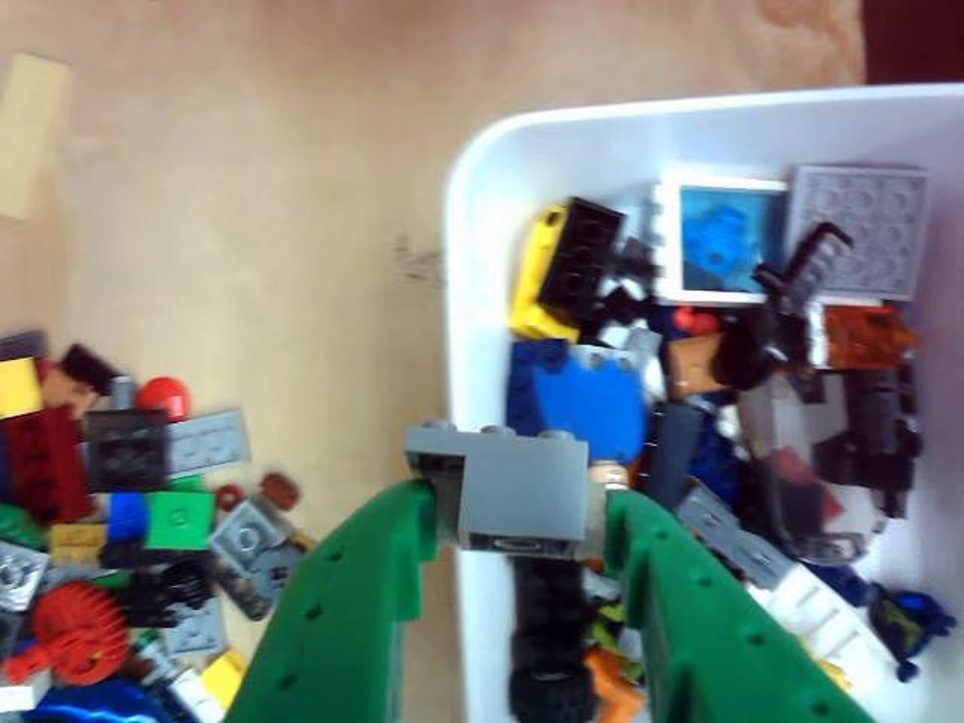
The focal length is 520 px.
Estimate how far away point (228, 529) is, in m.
0.25
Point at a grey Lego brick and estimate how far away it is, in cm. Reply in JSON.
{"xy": [208, 443], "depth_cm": 25.1}
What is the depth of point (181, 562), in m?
0.25
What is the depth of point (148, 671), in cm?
24.9
